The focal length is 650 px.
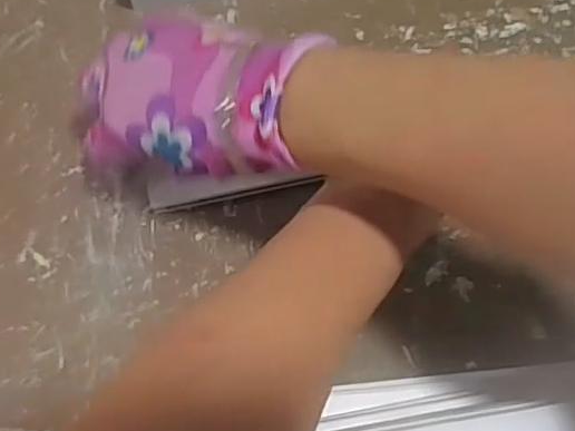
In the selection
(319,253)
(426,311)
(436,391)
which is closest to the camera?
(319,253)

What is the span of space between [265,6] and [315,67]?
0.211 meters

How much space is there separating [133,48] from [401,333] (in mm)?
226

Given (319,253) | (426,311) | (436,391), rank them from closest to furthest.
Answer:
(319,253) → (436,391) → (426,311)

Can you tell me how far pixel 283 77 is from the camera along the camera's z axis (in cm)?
26.7

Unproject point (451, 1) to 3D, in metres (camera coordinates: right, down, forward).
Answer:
(0.113, -0.148, 0.457)

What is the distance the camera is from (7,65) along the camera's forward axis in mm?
434

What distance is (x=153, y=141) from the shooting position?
30.7 cm

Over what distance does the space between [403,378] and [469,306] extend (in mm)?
61

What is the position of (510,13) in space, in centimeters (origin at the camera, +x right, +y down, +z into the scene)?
(15.3, -13.9, 45.7)

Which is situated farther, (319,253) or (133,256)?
(133,256)

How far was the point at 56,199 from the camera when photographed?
41.0 cm

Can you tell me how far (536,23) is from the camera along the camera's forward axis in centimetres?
45.6

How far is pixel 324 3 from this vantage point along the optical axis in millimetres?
452

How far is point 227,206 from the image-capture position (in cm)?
41.1

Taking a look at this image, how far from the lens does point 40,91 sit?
1.404 ft

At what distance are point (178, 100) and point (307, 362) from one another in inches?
5.28

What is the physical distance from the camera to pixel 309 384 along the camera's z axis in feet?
0.790

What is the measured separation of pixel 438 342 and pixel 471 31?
0.213 m

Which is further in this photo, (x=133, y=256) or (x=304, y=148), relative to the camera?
(x=133, y=256)

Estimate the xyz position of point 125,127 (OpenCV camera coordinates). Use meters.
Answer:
(-0.079, -0.042, 0.310)
